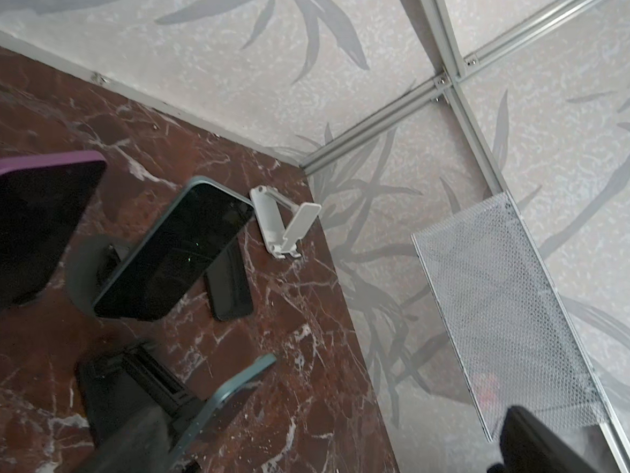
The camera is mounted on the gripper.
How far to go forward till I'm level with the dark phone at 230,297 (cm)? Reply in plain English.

The forward distance from the fingertips along the gripper's pointing direction to the dark phone at 230,297 is 32.6 centimeters.

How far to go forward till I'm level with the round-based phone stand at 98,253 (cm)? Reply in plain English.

The forward distance from the fingertips along the gripper's pointing direction to the round-based phone stand at 98,253 is 24.9 centimeters.

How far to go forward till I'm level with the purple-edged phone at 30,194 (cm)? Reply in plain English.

The forward distance from the fingertips along the gripper's pointing direction to the purple-edged phone at 30,194 is 13.6 centimeters.

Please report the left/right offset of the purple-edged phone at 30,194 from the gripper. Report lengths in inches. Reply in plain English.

The sideways correction needed to align the end effector with the purple-edged phone at 30,194 is 6.9 inches to the left.

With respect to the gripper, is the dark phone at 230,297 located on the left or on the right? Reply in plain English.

The lateral correction needed for the dark phone at 230,297 is to the left.

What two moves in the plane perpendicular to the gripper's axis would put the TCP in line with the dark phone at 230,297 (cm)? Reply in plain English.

The in-plane displacement from the gripper axis to the dark phone at 230,297 amounts to 13.2 centimeters to the left and 21.1 centimeters down.

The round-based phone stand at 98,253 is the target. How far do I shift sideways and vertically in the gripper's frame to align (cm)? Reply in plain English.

To line the gripper up with the round-based phone stand at 98,253 in its own frame, it should move 23.1 centimeters to the left and 9.9 centimeters down.

